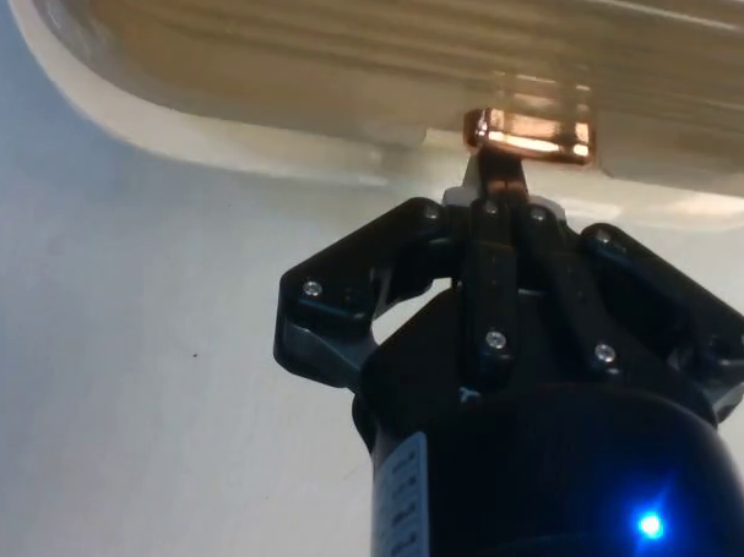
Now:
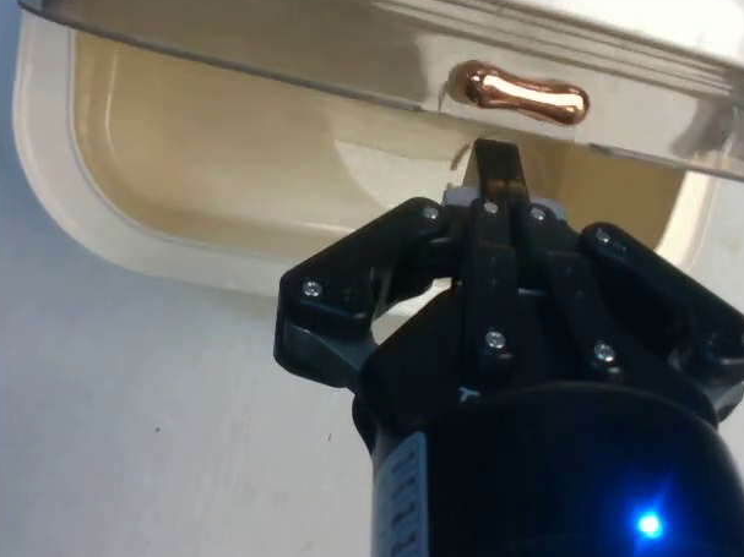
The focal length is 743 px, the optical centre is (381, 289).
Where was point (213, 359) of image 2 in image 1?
[249, 280]
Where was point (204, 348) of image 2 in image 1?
[238, 268]
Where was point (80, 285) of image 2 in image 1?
[103, 201]
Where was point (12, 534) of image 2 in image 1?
[49, 459]
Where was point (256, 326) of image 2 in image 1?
[294, 244]
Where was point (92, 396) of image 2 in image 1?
[123, 318]
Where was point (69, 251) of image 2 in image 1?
[89, 164]
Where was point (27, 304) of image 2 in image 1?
[49, 221]
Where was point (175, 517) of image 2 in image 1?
[215, 442]
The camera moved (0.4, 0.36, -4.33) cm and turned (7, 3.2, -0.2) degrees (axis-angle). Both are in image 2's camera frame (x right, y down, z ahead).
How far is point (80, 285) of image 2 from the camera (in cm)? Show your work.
In image 1: (103, 201)
Lens distortion: small
Without the rotation = (103, 201) rotated by (-7, -3.2, 0.2) degrees = (57, 290)
Disparity in x = 57 - 80 = -23 px
Pixels from centre = 57 - 381 = -324 px
Depth = (focal length * move right - pixels from centre * move ahead) / disparity = (743 * 0.4 - (-324) * (-4.33)) / (-23) = (297.2 - 1402.92) / (-23) = -1105.72 / (-23) = 48.1 cm
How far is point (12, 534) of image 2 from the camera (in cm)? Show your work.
In image 1: (49, 459)
Lens distortion: small
Without the rotation = (49, 459) rotated by (-7, -3.2, 0.2) degrees = (-17, 563)
Disparity in x = -17 - 12 = -29 px
Pixels from centre = -17 - 381 = -398 px
Depth = (focal length * move right - pixels from centre * move ahead) / disparity = (743 * 0.4 - (-398) * (-4.33)) / (-29) = (297.2 - 1723.34) / (-29) = -1426.14 / (-29) = 49.2 cm
